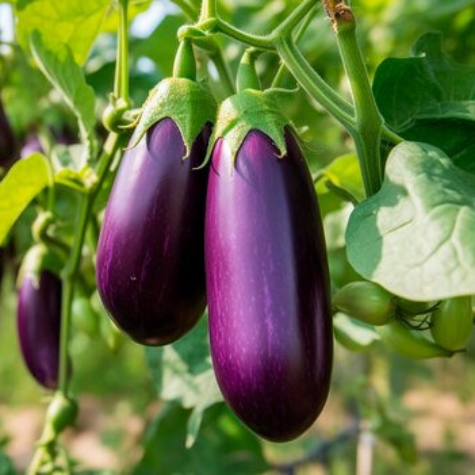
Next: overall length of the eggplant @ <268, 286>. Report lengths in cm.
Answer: 15.3 cm
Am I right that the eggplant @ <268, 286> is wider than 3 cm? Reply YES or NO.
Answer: YES
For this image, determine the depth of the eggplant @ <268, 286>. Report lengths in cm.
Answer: 62.5 cm
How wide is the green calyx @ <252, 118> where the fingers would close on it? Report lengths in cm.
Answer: 4.8 cm
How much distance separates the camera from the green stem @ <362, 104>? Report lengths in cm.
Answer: 67.6 cm
